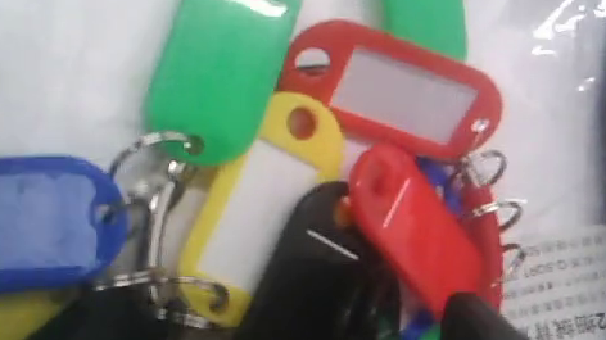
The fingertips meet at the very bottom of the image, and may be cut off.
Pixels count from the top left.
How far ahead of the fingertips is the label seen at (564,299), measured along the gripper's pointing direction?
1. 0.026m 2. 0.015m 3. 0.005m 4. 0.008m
1.
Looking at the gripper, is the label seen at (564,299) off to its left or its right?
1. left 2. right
2.
